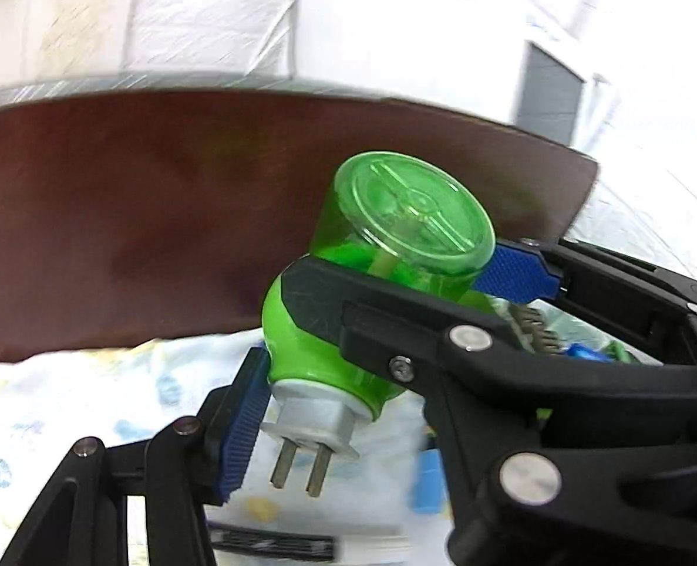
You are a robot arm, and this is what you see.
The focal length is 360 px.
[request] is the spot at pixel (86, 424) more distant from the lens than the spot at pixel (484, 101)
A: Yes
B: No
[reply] B
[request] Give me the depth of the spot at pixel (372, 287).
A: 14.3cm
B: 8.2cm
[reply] B
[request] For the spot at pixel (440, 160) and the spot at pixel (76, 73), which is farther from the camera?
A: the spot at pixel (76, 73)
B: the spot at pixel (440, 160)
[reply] A
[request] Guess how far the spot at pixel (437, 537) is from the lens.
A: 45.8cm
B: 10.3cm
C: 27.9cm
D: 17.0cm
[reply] D
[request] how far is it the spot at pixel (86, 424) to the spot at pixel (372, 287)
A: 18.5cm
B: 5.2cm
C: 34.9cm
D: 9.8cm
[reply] A
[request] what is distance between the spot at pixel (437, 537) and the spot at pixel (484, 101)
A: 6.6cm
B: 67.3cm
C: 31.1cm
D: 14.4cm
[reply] C
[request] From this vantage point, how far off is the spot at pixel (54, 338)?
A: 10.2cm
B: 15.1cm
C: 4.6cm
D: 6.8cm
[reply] B
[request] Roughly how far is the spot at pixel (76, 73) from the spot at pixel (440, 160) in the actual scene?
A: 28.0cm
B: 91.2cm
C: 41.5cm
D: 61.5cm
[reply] D
